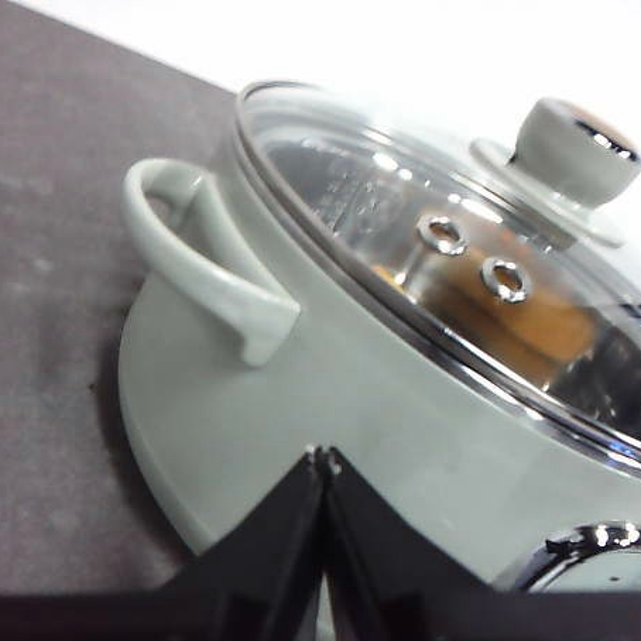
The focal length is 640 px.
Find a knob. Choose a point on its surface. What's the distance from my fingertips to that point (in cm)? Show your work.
Where the fingertips would meet: at (322, 469), depth ≈ 13.3 cm
Knob: at (568, 148), depth ≈ 22.9 cm
Ahead = object depth - fingertip depth = 22.9 - 13.3 = 9.6 cm
Right of the fingertips ≈ 8.7 cm
Down from the fingertips ≈ -9.5 cm
Total distance = √(ahead² + right² + down²) = √(9.6² + 8.7² + (-9.5)²) = 16.1 cm
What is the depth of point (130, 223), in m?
0.176
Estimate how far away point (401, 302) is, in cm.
16.7
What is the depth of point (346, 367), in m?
0.176
